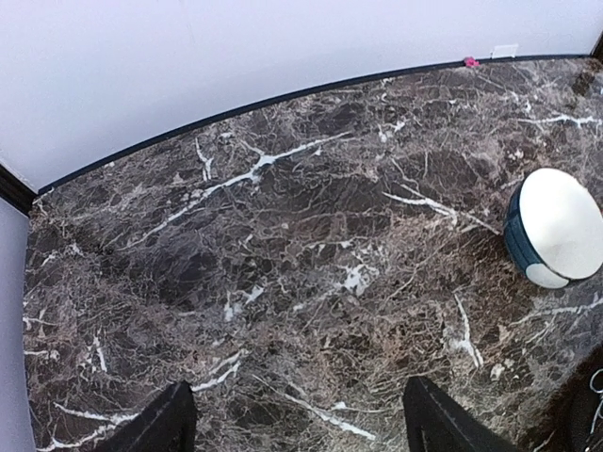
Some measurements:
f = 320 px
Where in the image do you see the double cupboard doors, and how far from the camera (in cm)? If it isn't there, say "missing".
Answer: missing
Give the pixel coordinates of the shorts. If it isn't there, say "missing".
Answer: missing
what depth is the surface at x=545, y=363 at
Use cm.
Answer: About 22.2 centimeters.
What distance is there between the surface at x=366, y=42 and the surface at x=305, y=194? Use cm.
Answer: About 23.3 centimeters.
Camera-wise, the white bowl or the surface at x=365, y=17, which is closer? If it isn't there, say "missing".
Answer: The white bowl.
